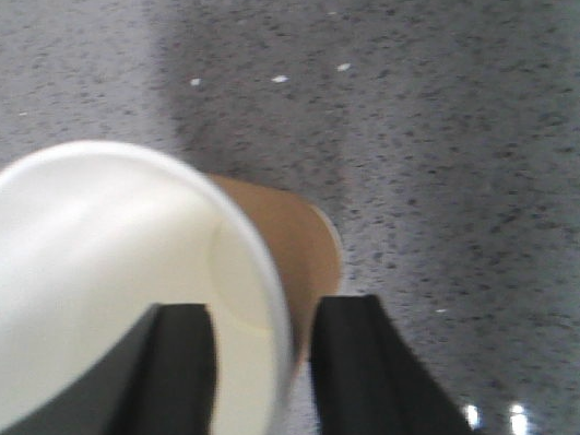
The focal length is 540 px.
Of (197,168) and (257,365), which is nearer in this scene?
(257,365)

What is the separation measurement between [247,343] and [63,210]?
0.080 meters

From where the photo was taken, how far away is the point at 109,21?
249mm

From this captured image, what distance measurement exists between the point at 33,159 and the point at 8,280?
0.129ft

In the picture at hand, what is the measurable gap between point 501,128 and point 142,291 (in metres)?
0.143

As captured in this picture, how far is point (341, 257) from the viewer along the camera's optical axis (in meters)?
0.223

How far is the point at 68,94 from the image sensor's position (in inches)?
10.41

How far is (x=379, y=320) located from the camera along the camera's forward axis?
0.103m

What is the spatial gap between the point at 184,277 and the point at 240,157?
0.205 ft

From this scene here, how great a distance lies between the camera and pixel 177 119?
24.0 cm

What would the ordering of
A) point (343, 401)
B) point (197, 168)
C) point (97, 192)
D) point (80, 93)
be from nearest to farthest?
point (343, 401), point (97, 192), point (197, 168), point (80, 93)

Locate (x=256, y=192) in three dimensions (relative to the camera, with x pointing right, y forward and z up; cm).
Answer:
(-1.1, 17.7, 0.8)

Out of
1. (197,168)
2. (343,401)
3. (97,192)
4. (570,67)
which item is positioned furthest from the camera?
(197,168)

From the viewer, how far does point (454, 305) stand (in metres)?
0.216

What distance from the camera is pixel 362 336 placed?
0.334ft

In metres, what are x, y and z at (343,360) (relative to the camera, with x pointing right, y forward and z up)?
(0.009, 0.095, -0.025)

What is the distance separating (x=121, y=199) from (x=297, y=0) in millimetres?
117

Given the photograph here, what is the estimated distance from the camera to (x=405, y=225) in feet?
0.719

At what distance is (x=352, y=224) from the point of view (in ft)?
0.738

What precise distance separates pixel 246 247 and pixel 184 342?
0.020 meters

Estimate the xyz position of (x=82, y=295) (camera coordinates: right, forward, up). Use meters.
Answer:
(-0.063, 0.163, -0.024)

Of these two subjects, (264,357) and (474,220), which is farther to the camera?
(474,220)

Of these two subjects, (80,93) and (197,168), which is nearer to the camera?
(197,168)
